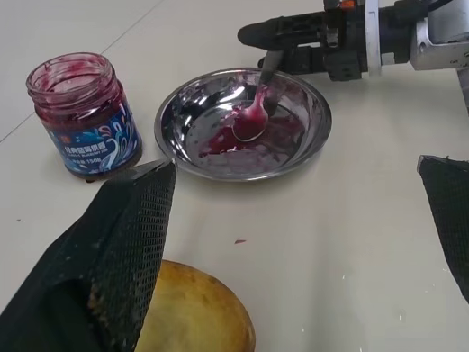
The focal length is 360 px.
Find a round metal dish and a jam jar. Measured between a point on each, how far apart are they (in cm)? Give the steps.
Round metal dish: pixel (191, 113), depth ≈ 30.1 cm
Jam jar: pixel (75, 90), depth ≈ 21.3 cm
Offset across the image ≈ 5.1 cm
Depth offset = 30.1 - 21.3 = 8.8 cm
Distance = sqrt(offset across the image^2 + depth offset^2) = sqrt(5.1^2 + 8.8^2) = 10.2 cm
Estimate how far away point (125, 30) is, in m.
0.450
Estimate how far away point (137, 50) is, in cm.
40.8
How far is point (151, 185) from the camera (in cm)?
8.2
